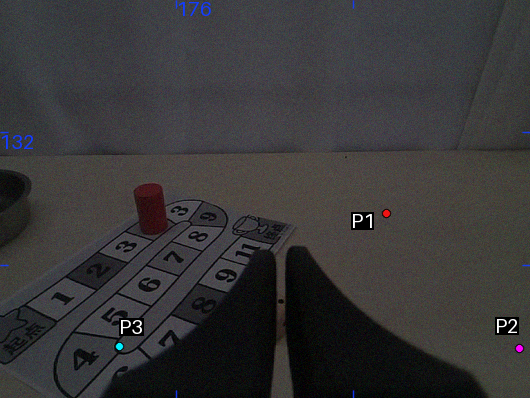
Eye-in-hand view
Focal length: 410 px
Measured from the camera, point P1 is 0.541 m away.
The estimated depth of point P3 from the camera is 0.357 m.
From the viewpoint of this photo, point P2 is 0.349 m away.
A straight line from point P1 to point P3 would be 0.356 m long.
